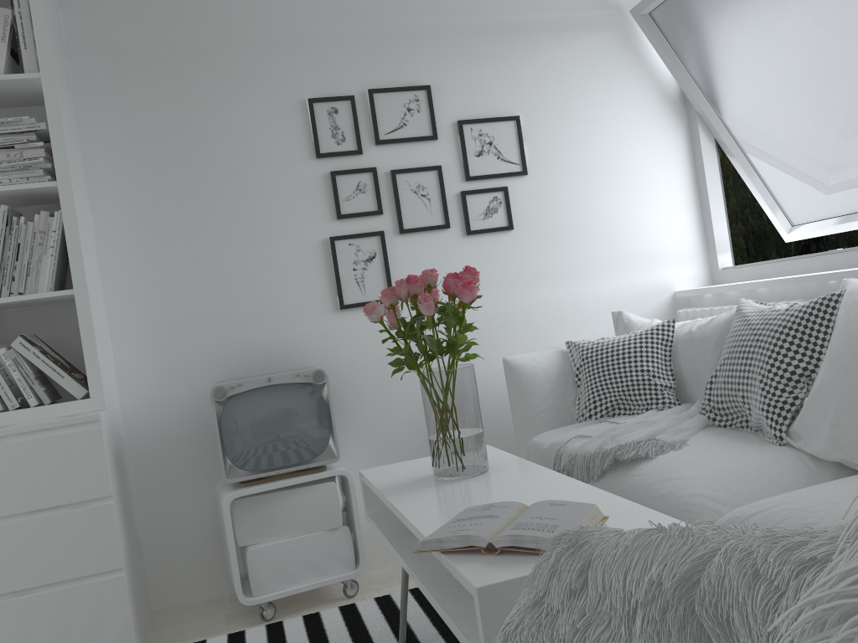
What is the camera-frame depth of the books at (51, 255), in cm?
267.8
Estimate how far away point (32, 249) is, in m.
2.627
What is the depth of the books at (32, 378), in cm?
261.0
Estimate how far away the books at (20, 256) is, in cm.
264.4
